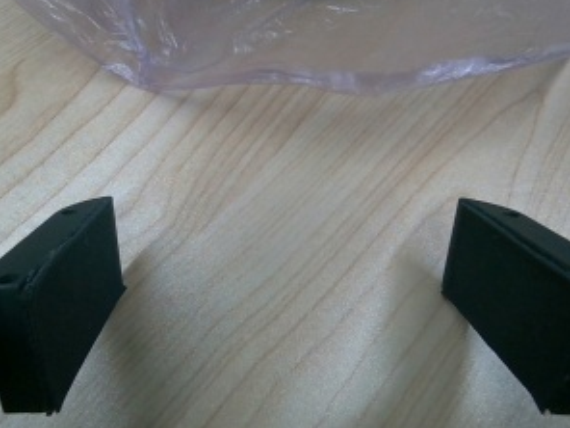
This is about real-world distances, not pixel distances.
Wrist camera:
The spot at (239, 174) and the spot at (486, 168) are 7 centimetres apart.
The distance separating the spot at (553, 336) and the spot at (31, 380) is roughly 8 centimetres.
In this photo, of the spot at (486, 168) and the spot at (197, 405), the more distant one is the spot at (486, 168).
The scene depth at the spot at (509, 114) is 13 centimetres.
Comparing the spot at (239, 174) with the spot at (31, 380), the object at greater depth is the spot at (239, 174).
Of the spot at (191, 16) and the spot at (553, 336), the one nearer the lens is the spot at (553, 336).
